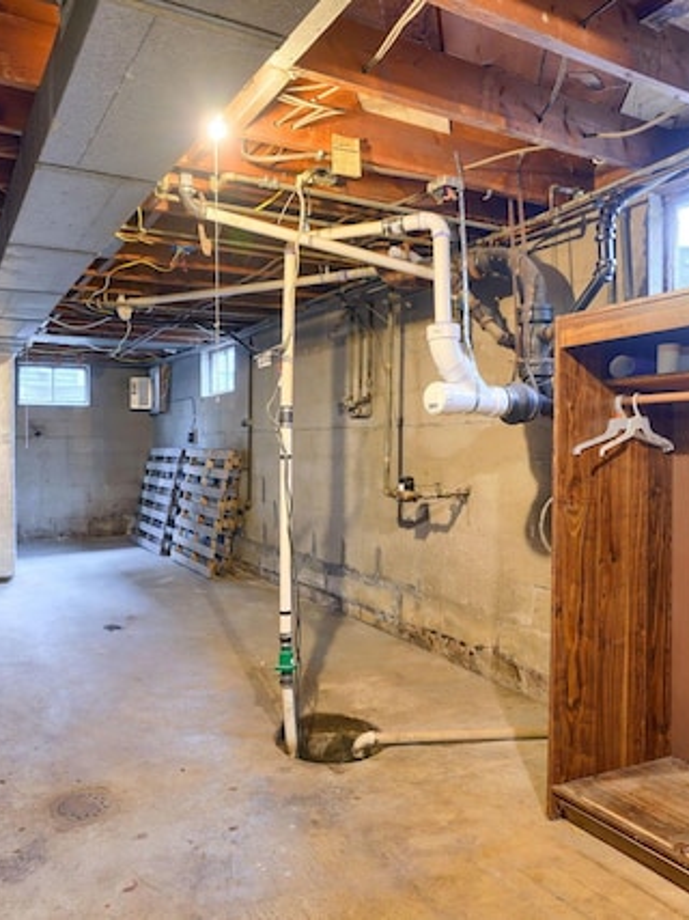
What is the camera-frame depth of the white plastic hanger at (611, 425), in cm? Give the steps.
Opposite edges: (623, 396), (573, 455)
Actual size across the view ~ 25.4 cm
Size in pixels = sqrt((623 - 573)**2 + (455 - 396)**2) = 77 px
Focal length ~ 670 px
Distance = focal length * actual size / size in pixels = 670 * 25.4 / 77 = 221.0 cm
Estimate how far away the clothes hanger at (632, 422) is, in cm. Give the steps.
Opposite edges: (599, 448), (674, 448)
Actual size across the view ~ 24.9 cm
Size in pixels = 674 - 599 = 75 px
Distance = focal length * actual size / size in pixels = 670 * 24.9 / 75 = 222.4 cm
